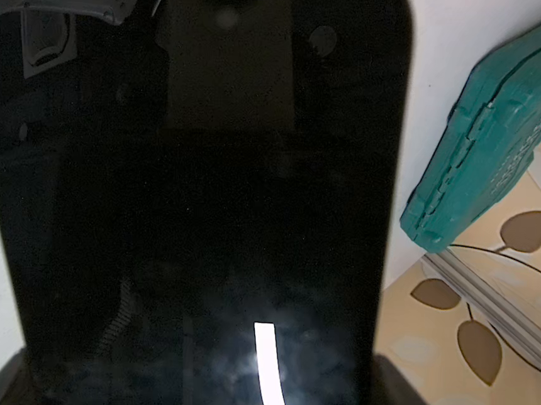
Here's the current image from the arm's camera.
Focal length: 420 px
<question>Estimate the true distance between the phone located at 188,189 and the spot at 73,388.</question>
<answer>~5.1 centimeters</answer>
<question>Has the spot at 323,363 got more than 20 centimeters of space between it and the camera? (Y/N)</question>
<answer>N</answer>
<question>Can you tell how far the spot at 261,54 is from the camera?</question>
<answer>~6.7 centimeters</answer>
